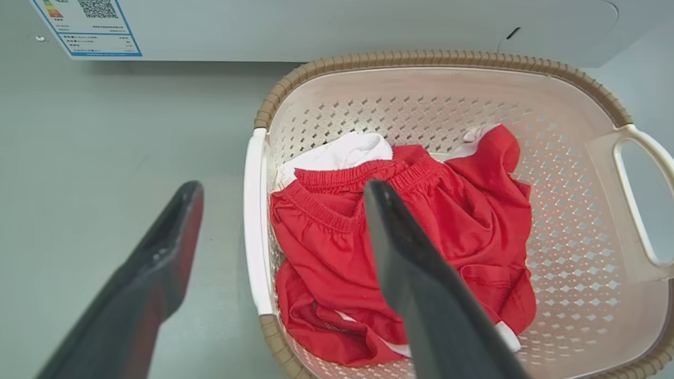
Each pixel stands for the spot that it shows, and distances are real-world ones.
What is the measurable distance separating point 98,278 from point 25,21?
31.3cm

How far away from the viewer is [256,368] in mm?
365

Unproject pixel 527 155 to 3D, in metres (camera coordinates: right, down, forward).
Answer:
(0.182, -0.033, 0.412)

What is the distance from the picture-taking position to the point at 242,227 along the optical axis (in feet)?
1.30

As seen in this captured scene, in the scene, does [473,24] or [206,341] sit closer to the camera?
[206,341]

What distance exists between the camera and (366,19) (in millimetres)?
385

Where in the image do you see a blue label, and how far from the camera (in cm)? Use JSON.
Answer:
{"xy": [79, 13], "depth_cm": 31.6}

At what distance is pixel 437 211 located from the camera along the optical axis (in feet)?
1.23

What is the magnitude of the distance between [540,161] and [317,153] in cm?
21.1

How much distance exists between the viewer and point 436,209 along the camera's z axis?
0.38 meters

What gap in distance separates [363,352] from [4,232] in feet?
1.15

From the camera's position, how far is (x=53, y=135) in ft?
1.25

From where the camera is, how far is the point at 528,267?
418 mm

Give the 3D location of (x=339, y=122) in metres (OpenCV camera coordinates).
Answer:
(0.001, -0.060, 0.363)

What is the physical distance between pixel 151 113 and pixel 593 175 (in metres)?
0.43

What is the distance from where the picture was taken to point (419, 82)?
1.117 ft
